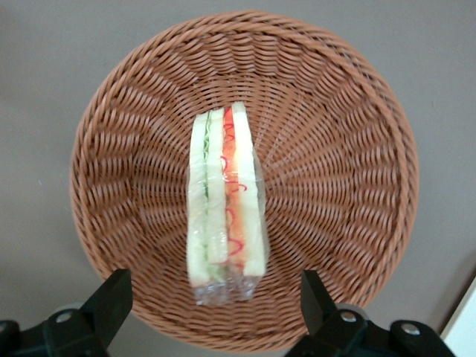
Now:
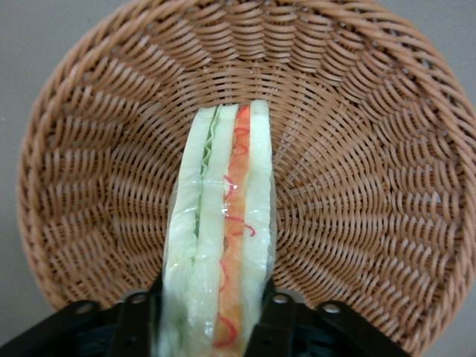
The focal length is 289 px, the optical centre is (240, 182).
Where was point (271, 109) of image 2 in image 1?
[247, 106]
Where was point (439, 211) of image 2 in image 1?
[383, 161]
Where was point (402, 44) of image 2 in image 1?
[327, 45]
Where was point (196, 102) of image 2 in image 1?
[191, 110]
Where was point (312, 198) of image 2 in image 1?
[289, 168]
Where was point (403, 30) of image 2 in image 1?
[325, 36]
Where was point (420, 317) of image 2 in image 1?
[385, 244]
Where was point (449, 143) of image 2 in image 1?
[375, 108]
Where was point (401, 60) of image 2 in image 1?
[329, 56]
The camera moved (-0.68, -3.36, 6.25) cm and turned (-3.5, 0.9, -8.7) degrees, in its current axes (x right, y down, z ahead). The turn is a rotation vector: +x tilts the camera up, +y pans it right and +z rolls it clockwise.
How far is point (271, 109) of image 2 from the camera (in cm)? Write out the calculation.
Match in image 1: (247, 106)
Lens distortion: small
Without the rotation = (247, 106) rotated by (3.5, -0.9, 8.7) degrees = (256, 89)
Parallax in y = 89 - 109 = -20 px
Pixels from centre = 89 - 182 = -93 px
Depth = (focal length · move down - pixels from centre · move ahead) / parallax = (289 · (-3.36) - (-93) · 6.25) / (-20) = (-971.04 - (-581.25)) / (-20) = -389.79 / (-20) = 19.5 cm
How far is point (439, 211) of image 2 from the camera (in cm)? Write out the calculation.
Match in image 1: (383, 161)
Lens distortion: small
Without the rotation = (383, 161) rotated by (3.5, -0.9, 8.7) degrees = (381, 165)
Parallax in x = 381 - 439 = -58 px
Pixels from centre = 381 - 240 = 141 px
Depth = (focal length · move right - pixels from centre · move ahead) / parallax = (289 · (-0.68) - 141 · 6.25) / (-58) = (-196.52 - 881.25) / (-58) = -1077.77 / (-58) = 18.6 cm
